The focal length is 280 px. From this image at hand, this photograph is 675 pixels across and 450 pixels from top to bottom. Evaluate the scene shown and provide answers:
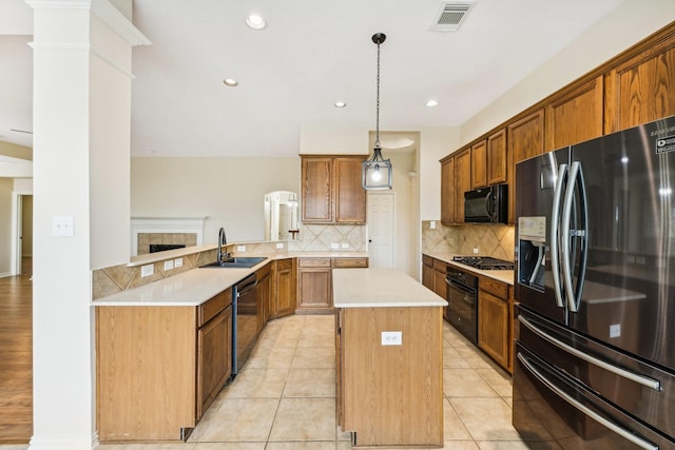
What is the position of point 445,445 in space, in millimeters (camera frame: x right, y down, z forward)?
(664, 1354, 1735)

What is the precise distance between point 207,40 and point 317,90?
127cm

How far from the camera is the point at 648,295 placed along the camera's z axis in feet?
3.51

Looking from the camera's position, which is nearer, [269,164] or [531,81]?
[531,81]

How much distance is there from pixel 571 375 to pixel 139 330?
2372 mm

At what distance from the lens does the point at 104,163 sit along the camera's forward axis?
5.94 ft

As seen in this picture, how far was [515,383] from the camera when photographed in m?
1.79

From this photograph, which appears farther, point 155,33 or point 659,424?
point 155,33

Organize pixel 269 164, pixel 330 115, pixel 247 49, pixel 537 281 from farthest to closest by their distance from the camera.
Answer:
pixel 269 164 → pixel 330 115 → pixel 247 49 → pixel 537 281

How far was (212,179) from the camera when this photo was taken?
6.45m

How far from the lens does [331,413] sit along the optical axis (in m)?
2.02

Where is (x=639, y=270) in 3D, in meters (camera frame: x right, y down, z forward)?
(1.17, 0.18, 1.10)

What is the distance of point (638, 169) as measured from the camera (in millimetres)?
1100

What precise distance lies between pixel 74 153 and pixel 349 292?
6.22ft

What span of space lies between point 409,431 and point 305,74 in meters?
3.19

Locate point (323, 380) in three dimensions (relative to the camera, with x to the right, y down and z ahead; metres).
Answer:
(-0.12, 1.35, 2.44)

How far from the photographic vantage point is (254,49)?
2537mm

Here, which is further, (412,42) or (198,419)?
(412,42)

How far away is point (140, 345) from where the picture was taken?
5.73 feet

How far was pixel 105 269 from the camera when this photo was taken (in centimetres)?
181

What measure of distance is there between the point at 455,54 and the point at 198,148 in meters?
5.13

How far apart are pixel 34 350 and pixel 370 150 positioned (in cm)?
477

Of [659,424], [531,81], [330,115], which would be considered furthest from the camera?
[330,115]
